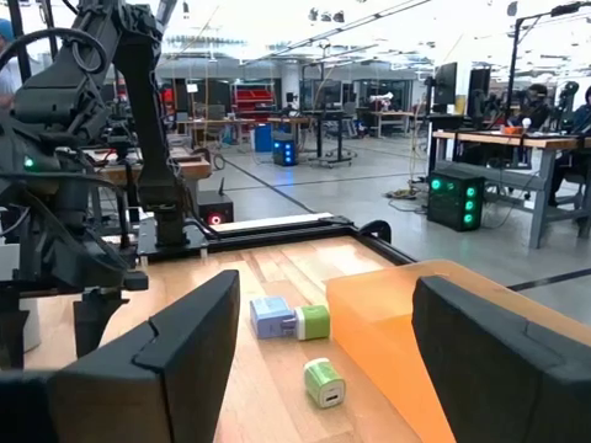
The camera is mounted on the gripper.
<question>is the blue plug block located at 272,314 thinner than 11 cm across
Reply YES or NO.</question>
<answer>YES</answer>
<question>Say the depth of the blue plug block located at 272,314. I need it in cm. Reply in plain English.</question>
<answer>That's 48.4 cm.</answer>
